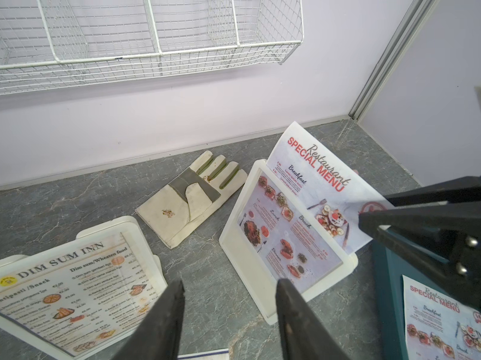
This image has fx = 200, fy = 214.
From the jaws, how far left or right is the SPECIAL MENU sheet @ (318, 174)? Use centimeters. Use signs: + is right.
+9.4
